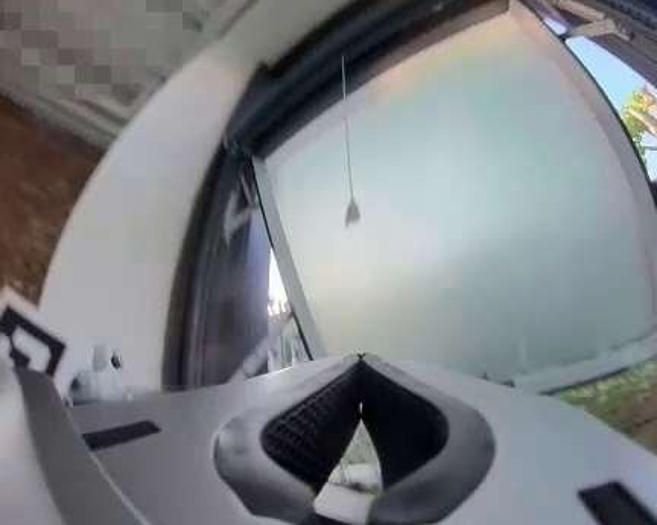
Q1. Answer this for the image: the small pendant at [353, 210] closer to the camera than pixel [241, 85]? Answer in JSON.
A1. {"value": true}

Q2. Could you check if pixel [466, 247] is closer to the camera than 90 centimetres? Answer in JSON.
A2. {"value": true}

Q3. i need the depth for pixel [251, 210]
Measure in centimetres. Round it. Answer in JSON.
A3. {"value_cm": 60}

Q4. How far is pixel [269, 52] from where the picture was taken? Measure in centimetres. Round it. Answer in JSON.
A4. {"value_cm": 88}

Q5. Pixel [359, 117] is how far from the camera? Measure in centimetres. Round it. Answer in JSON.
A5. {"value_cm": 47}

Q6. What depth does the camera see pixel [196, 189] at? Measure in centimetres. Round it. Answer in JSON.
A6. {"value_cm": 57}

